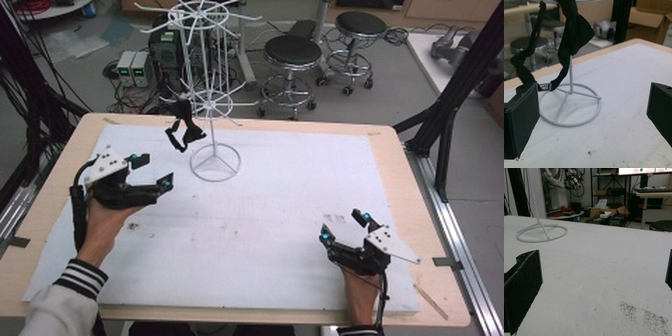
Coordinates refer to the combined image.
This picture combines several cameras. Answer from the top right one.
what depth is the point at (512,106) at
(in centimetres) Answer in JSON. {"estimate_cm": 6.5}
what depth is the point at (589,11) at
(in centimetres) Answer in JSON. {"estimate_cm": 295.5}
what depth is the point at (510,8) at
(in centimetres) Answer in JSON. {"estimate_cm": 127.3}
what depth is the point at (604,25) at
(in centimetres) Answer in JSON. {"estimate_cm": 240.7}
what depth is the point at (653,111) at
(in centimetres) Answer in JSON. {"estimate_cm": 10.0}
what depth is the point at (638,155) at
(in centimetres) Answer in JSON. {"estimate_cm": 23.9}
